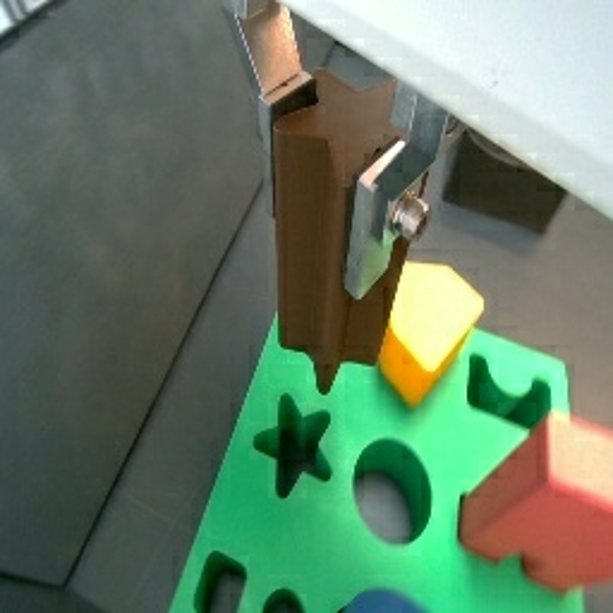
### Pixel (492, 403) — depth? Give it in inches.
Looks like 11.7 in.

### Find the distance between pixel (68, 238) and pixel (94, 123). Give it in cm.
That's roughly 8.0 cm.

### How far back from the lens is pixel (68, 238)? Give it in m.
It's 0.286 m away.

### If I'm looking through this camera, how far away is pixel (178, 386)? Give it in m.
Depth: 0.334 m.

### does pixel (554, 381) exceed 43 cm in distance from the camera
no

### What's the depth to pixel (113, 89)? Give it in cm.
32.7 cm or so.

